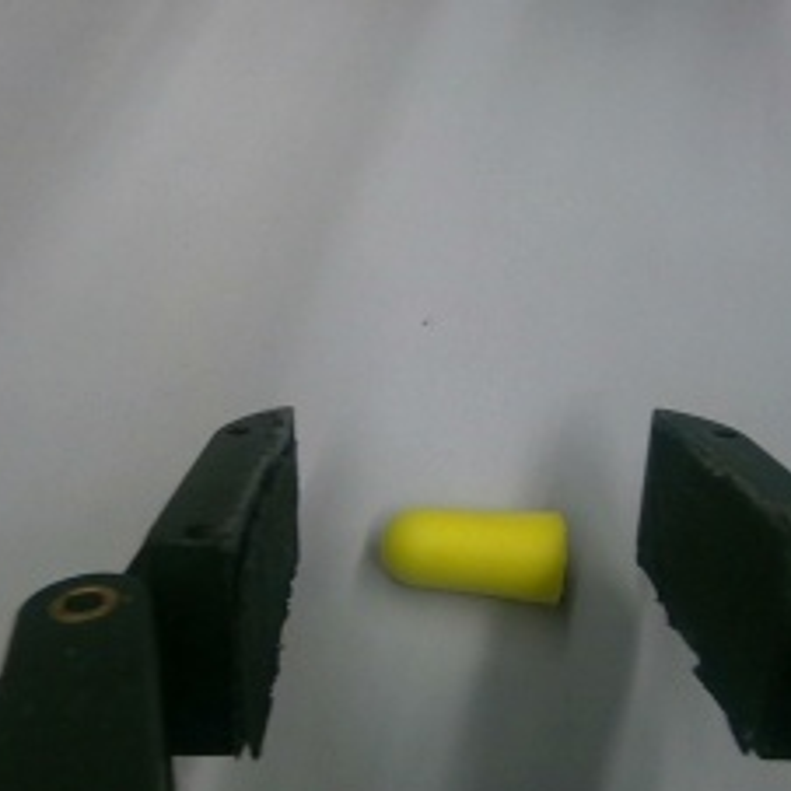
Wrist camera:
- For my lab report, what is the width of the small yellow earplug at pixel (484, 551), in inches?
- My estimate is 0.4 in.
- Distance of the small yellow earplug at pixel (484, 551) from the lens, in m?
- It's about 0.102 m away.
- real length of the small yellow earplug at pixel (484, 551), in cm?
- Around 2.4 cm long.
